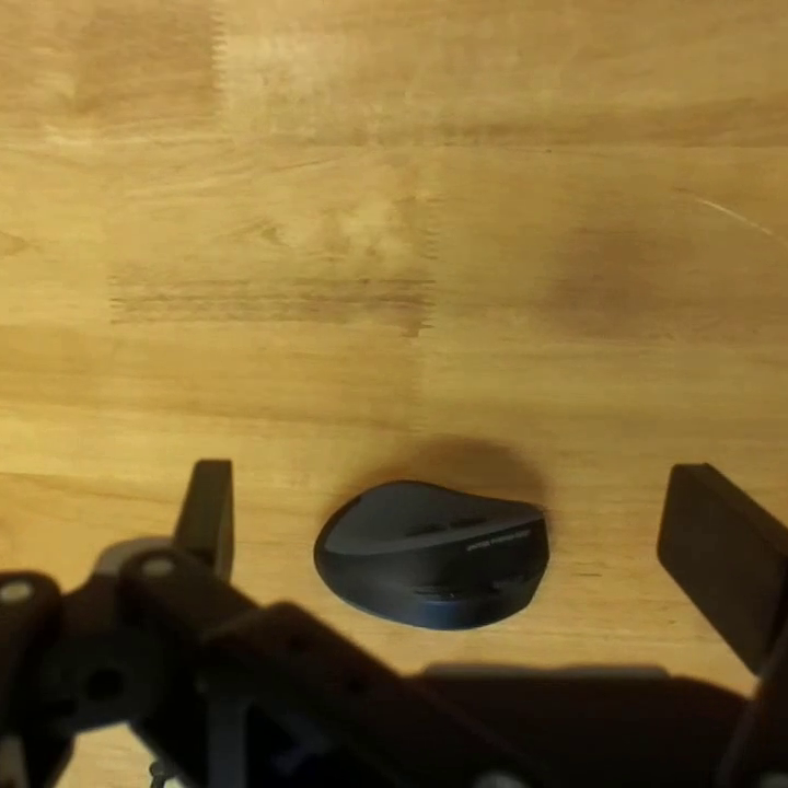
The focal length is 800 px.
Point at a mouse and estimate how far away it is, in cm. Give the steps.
Pixel: (430, 563)
Endpoints: (319, 534), (541, 579)
Size in pixels = √((541 - 319)² + (579 - 534)²) = 227 px
Actual size ≈ 10.1 cm
Distance = focal length · actual size / size in pixels = 800 · 10.1 / 227 = 35.6 cm
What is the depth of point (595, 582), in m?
0.380
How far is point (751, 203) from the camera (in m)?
0.300
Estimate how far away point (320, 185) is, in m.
0.317
